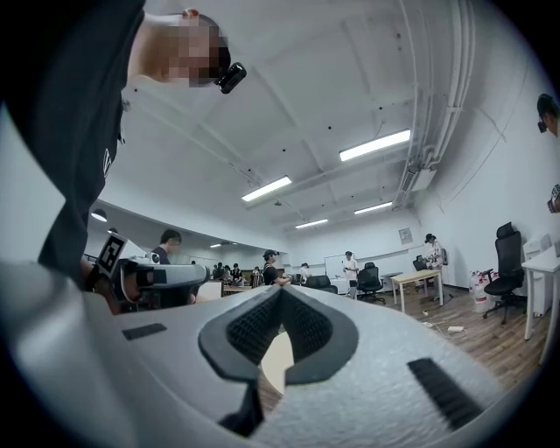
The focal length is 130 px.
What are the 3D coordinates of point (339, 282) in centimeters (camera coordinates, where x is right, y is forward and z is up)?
(107.9, 219.2, -113.6)

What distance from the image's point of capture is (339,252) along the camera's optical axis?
520.6cm

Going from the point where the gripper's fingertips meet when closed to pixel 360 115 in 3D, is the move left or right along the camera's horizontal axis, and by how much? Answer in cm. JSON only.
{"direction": "right", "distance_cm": 155.9}

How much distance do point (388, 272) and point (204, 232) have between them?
6.289 metres

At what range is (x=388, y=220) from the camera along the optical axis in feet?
14.622

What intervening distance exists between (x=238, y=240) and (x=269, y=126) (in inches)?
131.13

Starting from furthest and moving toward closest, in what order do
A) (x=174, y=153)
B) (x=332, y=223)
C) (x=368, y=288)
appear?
(x=332, y=223) > (x=368, y=288) > (x=174, y=153)

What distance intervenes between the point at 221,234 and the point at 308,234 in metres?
4.013

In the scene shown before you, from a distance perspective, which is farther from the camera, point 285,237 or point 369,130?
point 285,237

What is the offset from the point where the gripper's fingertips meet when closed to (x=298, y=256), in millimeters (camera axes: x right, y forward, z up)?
(832, 6037, -1671)

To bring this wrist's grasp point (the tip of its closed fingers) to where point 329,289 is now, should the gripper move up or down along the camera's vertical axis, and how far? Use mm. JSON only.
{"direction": "down", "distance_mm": 913}

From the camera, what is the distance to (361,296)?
13.649 feet

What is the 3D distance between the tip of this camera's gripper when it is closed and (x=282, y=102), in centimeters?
275.3

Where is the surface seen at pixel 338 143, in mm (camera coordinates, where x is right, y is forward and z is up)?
(1298, 2630, 1787)

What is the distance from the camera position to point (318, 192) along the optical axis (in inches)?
166.21

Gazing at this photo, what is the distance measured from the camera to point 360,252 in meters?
4.732

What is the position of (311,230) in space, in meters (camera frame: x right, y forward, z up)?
(1.419, 6.230, -0.467)

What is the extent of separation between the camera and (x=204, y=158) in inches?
111.03

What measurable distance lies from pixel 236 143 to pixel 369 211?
16.842 ft

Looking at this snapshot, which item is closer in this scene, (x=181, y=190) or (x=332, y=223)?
(x=181, y=190)

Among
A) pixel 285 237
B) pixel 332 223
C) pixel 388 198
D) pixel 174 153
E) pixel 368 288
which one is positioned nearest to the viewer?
pixel 174 153

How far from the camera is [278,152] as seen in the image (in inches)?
115.77

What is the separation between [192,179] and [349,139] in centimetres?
411.3

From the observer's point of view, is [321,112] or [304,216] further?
[304,216]

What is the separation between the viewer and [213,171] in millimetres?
3227

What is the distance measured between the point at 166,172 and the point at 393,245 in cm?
761.7

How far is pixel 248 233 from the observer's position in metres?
4.559
